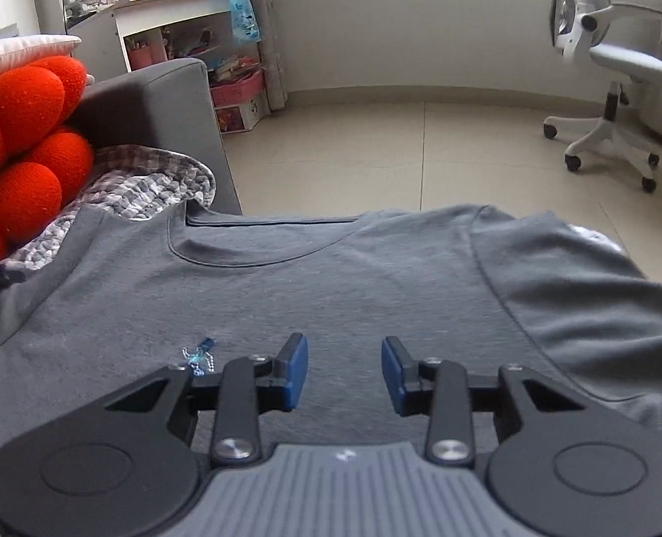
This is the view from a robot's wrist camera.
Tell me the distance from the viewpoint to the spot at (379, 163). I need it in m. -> It's roughly 1.294 m from the lens.
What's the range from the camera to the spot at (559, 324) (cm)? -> 18.2 cm.
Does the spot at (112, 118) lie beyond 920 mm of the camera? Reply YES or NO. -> NO
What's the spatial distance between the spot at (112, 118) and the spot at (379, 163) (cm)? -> Best guess: 97.3 cm.
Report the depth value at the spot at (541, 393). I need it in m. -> Its depth is about 0.076 m.
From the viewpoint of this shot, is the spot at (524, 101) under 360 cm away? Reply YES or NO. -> YES
